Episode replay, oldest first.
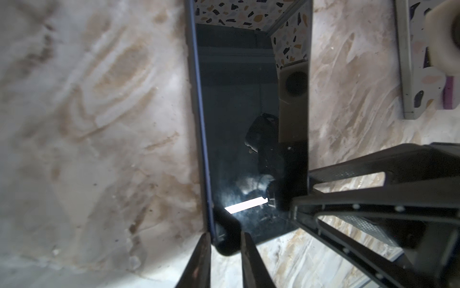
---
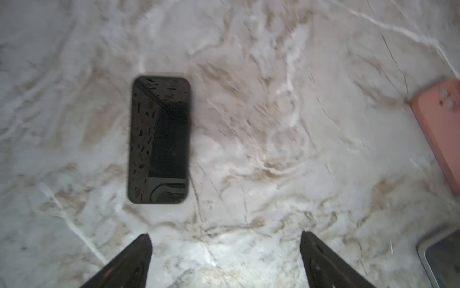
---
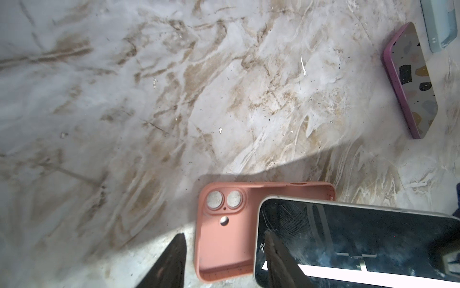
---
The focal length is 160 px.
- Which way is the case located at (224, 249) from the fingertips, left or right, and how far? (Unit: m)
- Left by 0.001 m.
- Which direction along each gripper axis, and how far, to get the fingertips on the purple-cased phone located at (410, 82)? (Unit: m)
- Right by 0.253 m, up by 0.068 m and forward by 0.171 m.
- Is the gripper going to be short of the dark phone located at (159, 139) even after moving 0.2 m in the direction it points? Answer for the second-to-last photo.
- No.
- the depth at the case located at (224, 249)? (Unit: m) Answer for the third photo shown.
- Roughly 0.141 m.
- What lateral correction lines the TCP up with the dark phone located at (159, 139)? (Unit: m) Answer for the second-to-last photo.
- Left by 0.084 m.
